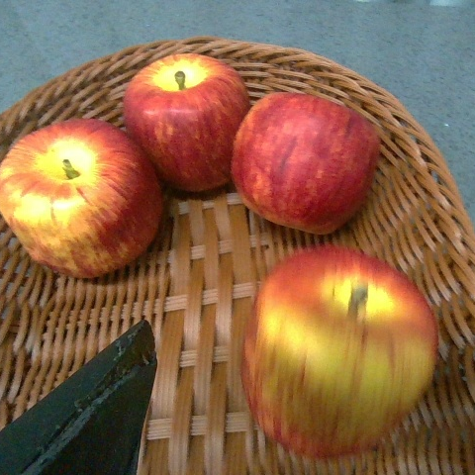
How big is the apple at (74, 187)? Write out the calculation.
Physical size ≈ 7.3 cm
Edges: (35, 130), (127, 262)
Size in pixels = √((127 - 35)² + (262 - 130)²) = 161 px
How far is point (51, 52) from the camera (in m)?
0.363
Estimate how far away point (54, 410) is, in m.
0.067
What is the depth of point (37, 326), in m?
0.195
